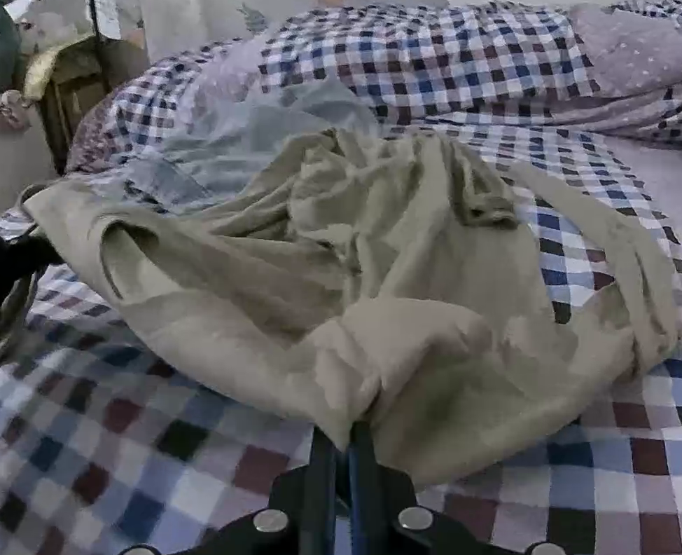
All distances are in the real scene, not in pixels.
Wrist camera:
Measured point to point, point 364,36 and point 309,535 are eight hundred eighty-four millimetres apart.
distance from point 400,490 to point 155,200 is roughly five hundred sixty-one millimetres
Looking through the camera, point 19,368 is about two hundred ninety-five millimetres away.
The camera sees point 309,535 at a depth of seventy-one millimetres.
